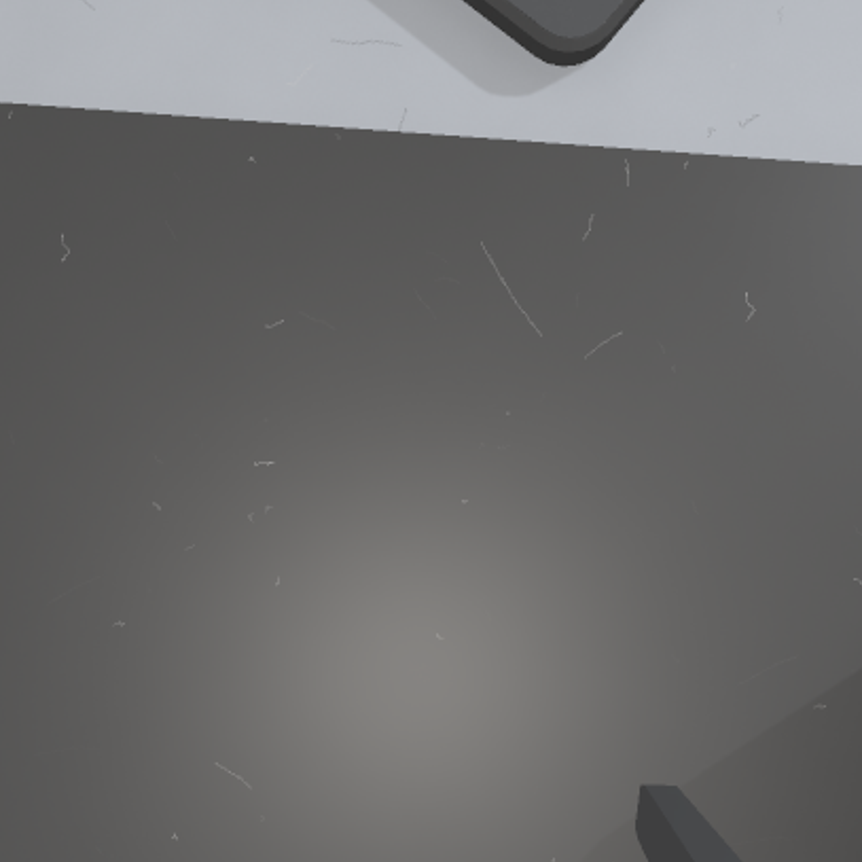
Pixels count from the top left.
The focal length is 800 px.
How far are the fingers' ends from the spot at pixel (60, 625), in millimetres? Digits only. 85
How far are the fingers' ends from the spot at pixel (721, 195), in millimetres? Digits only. 152
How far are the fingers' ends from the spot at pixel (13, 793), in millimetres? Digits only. 92
